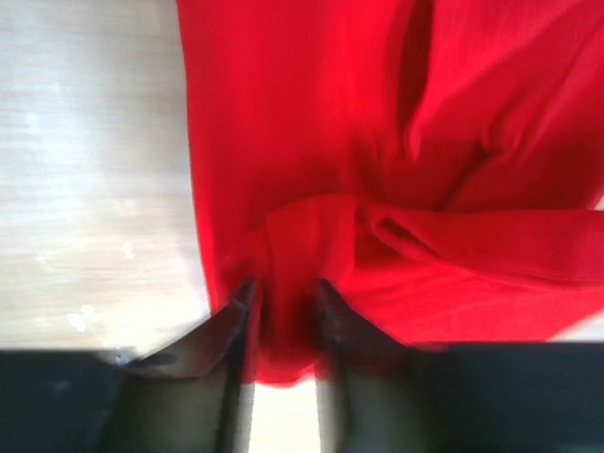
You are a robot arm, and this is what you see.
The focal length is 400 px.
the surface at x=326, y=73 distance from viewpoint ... 165 millimetres
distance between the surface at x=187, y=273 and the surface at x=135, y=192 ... 56 millimetres
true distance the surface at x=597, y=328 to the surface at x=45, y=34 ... 432 millimetres
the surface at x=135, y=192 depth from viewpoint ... 178 millimetres
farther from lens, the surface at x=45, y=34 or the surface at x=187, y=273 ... The surface at x=187, y=273
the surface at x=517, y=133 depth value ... 193 millimetres
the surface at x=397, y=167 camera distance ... 197 millimetres
